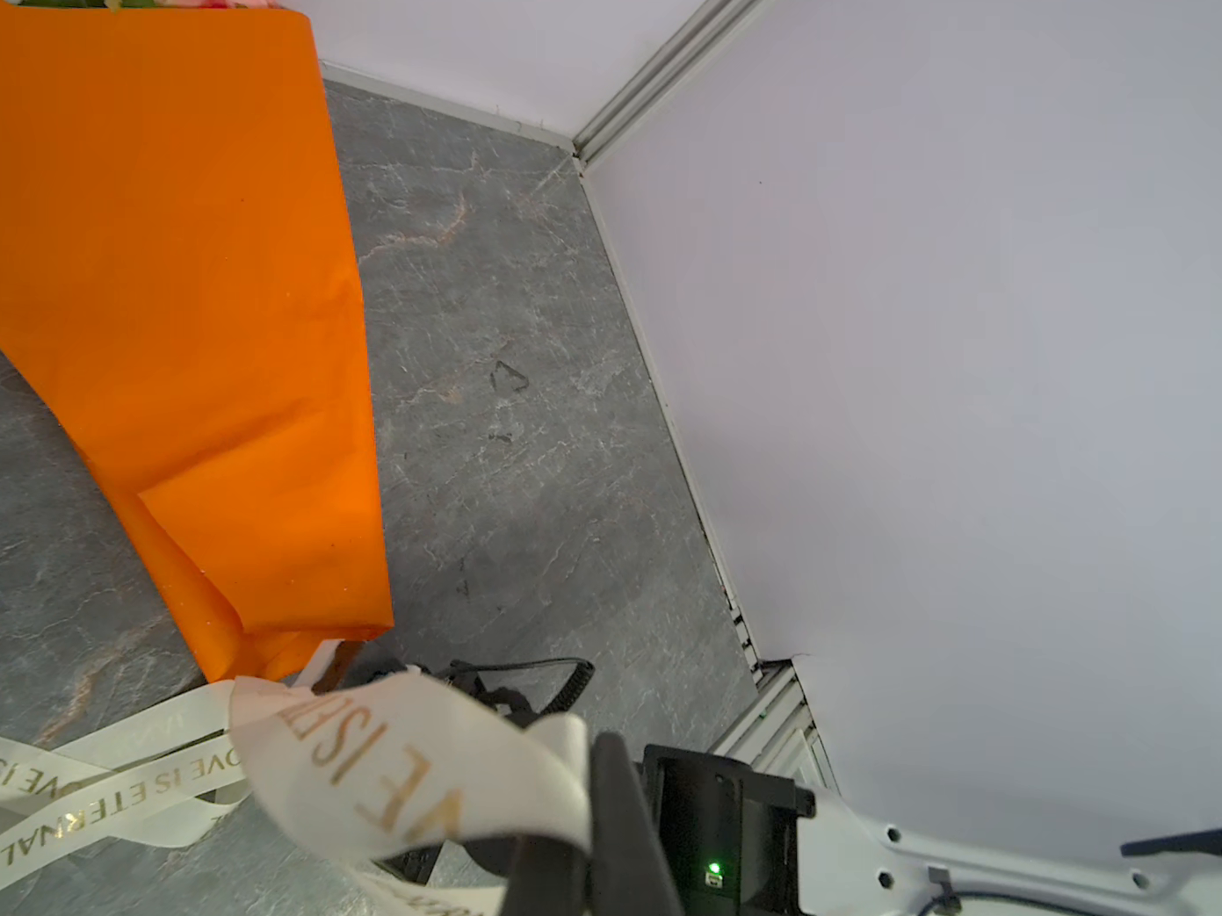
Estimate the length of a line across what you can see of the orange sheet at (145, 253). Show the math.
Physical size ≈ 27.5 cm
Edges: (4, 350), (330, 129)
Size in the image = sqrt((330 - 4)^2 + (350 - 129)^2) = 394 px
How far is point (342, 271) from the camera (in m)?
0.467
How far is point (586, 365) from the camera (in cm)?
68.3
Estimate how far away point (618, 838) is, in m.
0.072
